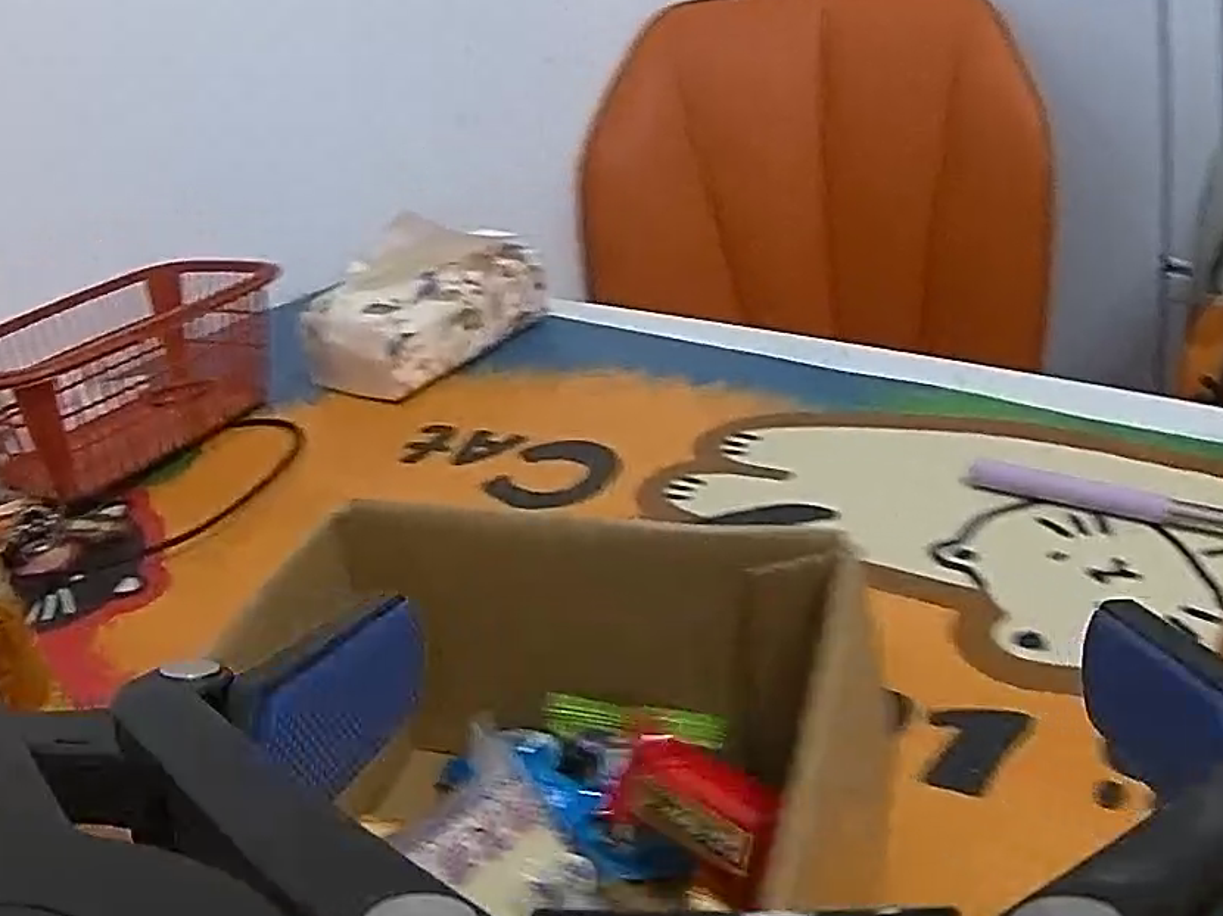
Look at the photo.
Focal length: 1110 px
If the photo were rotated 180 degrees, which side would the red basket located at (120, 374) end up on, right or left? Right
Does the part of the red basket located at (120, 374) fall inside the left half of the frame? Yes
